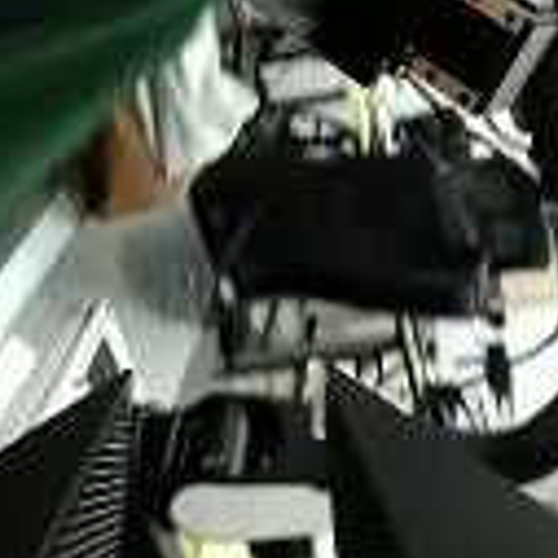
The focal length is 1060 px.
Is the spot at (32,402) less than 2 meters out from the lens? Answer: Yes
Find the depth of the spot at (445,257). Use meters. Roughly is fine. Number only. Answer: 1.91
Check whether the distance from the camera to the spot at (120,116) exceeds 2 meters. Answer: No
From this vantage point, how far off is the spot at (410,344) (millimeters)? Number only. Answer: 2907
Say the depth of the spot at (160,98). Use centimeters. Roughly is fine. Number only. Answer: 87
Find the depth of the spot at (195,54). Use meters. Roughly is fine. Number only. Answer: 0.90
